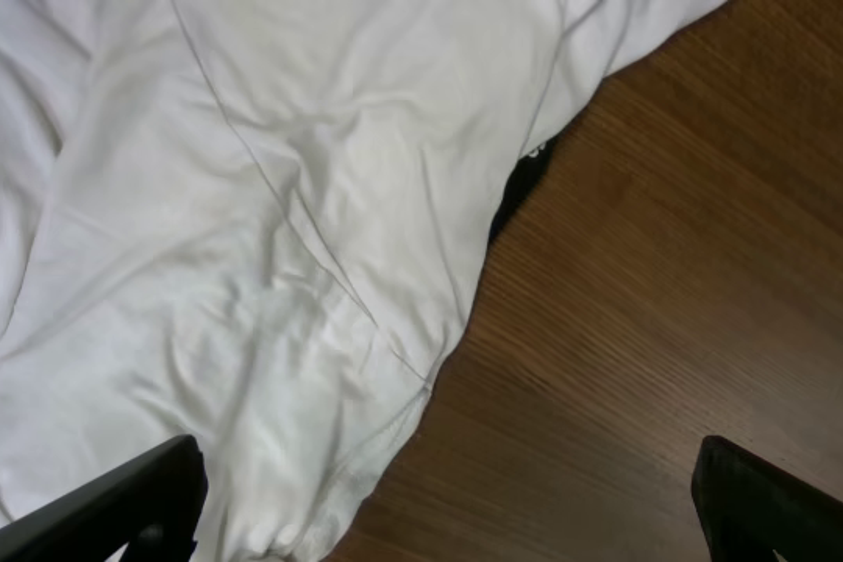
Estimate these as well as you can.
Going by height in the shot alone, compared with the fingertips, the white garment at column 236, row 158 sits higher.
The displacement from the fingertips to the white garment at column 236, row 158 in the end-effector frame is 7 centimetres to the left, 4 centimetres up and 9 centimetres forward.
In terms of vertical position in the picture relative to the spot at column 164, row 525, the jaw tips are further up.
